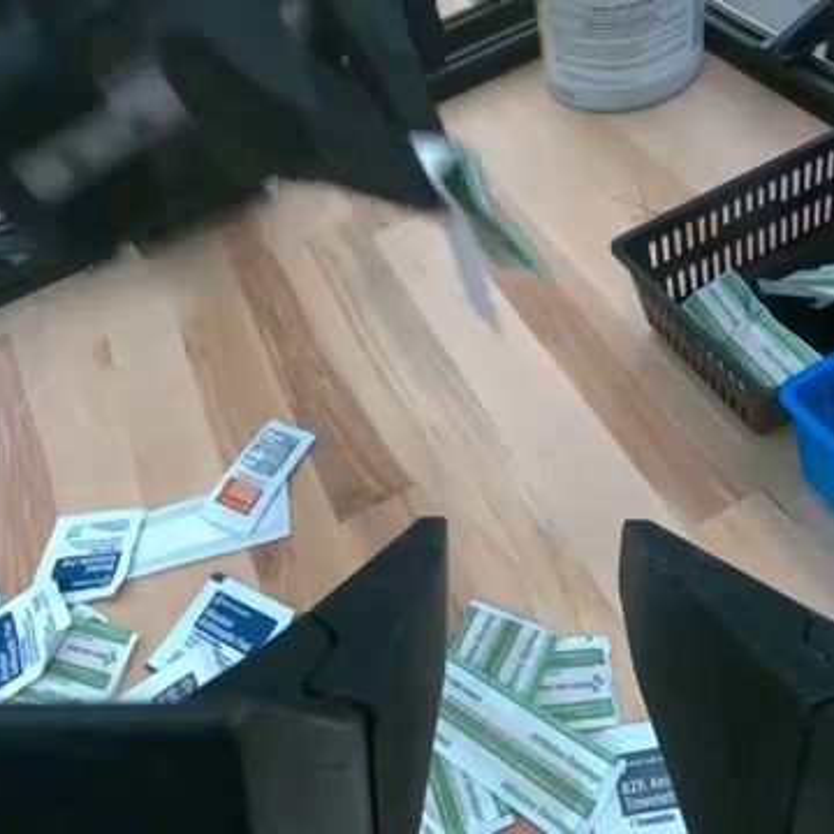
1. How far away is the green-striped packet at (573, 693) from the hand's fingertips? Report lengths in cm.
About 19.8 cm straight-line.
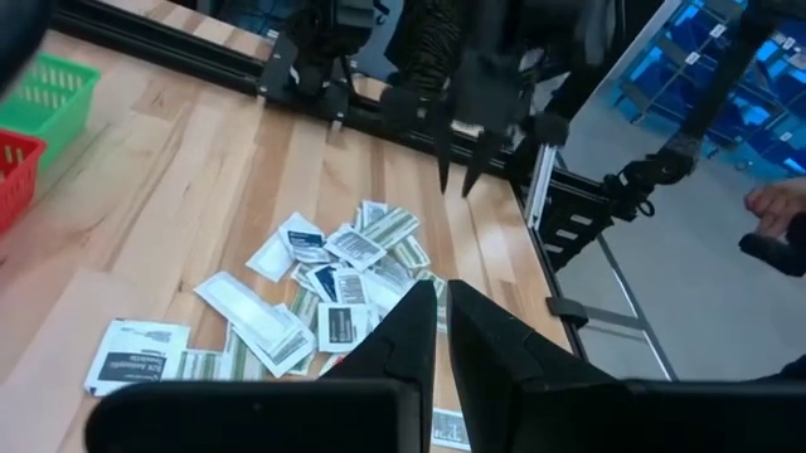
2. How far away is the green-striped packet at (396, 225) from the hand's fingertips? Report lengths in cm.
About 38.4 cm straight-line.
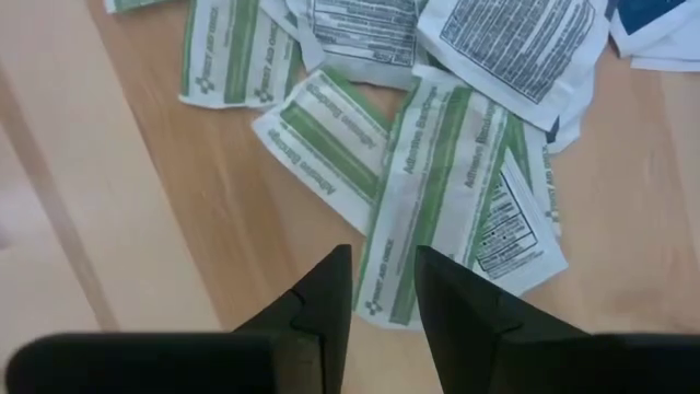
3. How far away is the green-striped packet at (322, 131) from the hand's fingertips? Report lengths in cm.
About 4.5 cm straight-line.
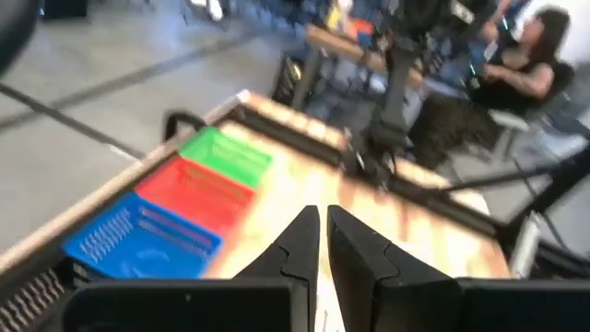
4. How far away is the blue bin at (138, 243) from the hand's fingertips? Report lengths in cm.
About 40.8 cm straight-line.
